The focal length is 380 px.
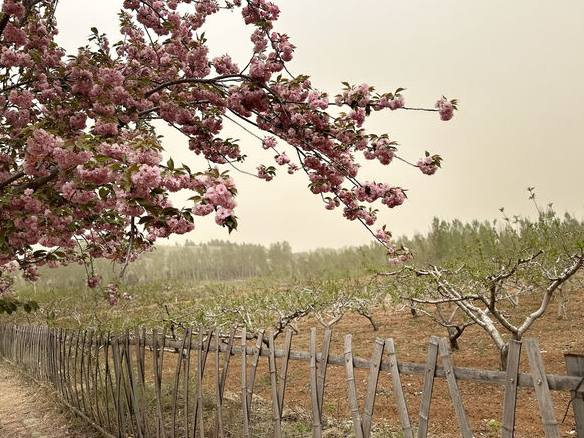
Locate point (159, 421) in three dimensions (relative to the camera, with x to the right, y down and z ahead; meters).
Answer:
(-1.24, 1.90, 3.57)

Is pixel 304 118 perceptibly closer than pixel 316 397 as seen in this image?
No

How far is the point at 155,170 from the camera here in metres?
2.24

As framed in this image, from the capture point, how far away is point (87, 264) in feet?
17.7

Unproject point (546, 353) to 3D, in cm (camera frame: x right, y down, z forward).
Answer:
(459, 242, 674)

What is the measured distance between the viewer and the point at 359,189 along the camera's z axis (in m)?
4.28

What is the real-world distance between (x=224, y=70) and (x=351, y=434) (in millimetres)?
4163

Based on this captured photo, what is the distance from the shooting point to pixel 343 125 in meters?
4.03

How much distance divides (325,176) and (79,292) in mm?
23990

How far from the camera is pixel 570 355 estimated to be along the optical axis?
147 cm

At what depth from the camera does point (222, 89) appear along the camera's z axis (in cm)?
394

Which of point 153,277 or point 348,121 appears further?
point 153,277

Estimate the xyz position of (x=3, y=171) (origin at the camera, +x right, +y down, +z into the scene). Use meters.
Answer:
(-2.82, -0.46, 3.76)

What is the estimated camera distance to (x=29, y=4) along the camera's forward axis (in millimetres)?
3851

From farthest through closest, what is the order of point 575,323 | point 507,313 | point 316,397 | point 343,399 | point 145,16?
1. point 507,313
2. point 575,323
3. point 343,399
4. point 145,16
5. point 316,397

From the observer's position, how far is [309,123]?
3.95 metres

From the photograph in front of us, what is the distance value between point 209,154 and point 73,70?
1598 millimetres

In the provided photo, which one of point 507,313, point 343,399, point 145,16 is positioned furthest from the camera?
point 507,313

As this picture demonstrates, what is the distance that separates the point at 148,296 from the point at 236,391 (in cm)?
1611

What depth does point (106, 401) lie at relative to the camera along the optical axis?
4.42 meters

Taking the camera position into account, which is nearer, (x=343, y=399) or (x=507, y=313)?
(x=343, y=399)

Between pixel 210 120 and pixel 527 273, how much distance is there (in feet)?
26.6

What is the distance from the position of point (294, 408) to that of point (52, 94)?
14.7 feet
